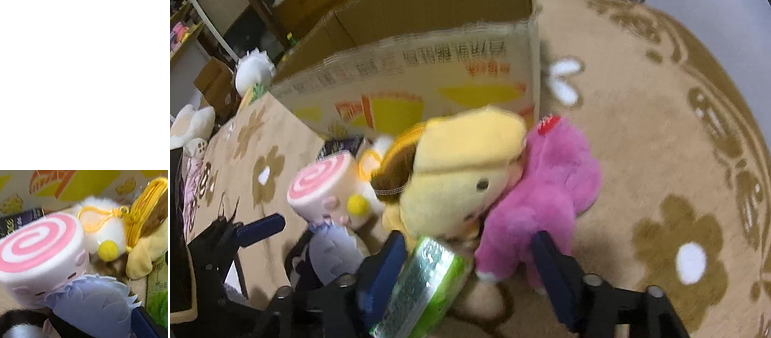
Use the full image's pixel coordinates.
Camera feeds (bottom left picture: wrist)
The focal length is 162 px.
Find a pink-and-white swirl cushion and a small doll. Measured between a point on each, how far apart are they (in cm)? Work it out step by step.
Pink-and-white swirl cushion: pixel (37, 258), depth: about 10.3 cm
Small doll: pixel (79, 334), depth: about 10.1 cm
Offset across the image: about 5.8 cm
Depth offset = 10.3 - 10.1 = 0.2 cm
Distance = sqrt(offset across the image^2 + depth offset^2) = sqrt(5.8^2 + 0.2^2) = 5.8 cm
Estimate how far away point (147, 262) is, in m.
0.12
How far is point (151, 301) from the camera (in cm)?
13.1
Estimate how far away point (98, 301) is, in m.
0.11
